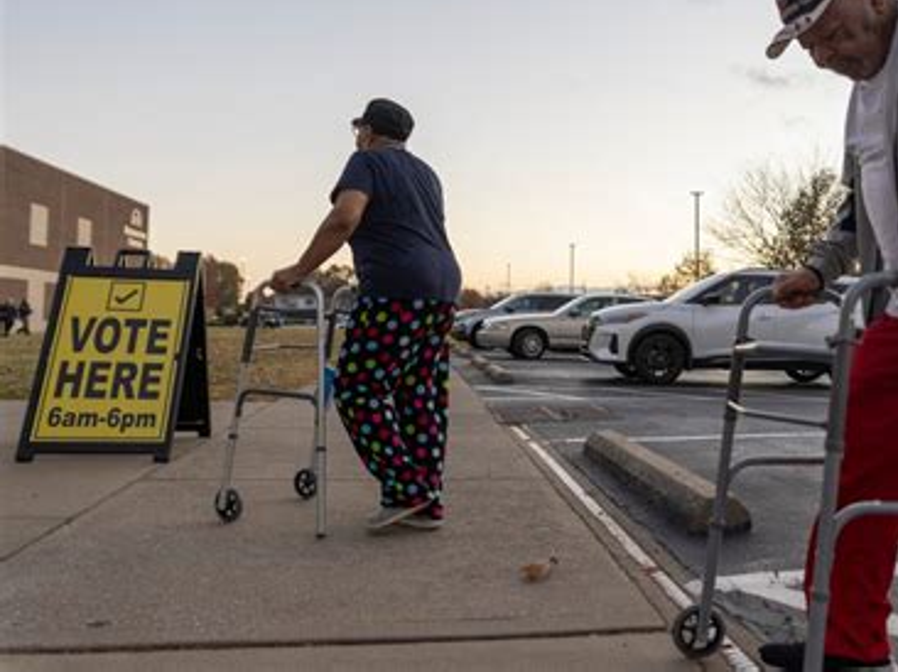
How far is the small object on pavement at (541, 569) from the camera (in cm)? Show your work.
Edge pixels: (521, 574), (557, 564)
Actual span ≈ 14.0 cm
Apparent span = √((557 - 521)² + (574 - 564)²) = 37 px
Focal length ≈ 1030 px
Distance from the camera = focal length · actual span / apparent span = 1030 · 14.0 / 37 = 389.7 cm
